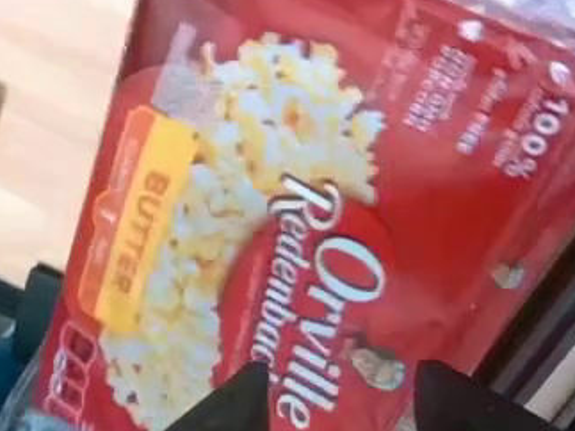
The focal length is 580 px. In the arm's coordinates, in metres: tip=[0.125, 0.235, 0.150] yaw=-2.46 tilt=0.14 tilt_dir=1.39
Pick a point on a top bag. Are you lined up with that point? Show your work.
Top bag: pixel (299, 244)
Where the gripper would land: (342, 290)
Offset right in the picture ≈ -0.011 m
Offset up in the picture ≈ 0.010 m
Picture right, in the arm's axes = (cos(yaw), sin(yaw)) = (cos(-2.46), sin(-2.46)) = (-0.777, -0.630)
Picture up, in the arm's axes = (-sin(yaw), cos(yaw)) = (0.630, -0.777)
Move = offset right × picture right + offset up × picture up = -0.011 × (-0.777, -0.630) + 0.010 × (0.630, -0.777) = (0.015, -0.001) m
Goal = tip + move = (0.125, 0.235) + (0.015, -0.001) = (0.140, 0.234) m
Distance to move = √(0.015² + (-0.001)²) = 0.015 m
Lined up (within 0.02 m)? 0.015 < 0.02, so yes
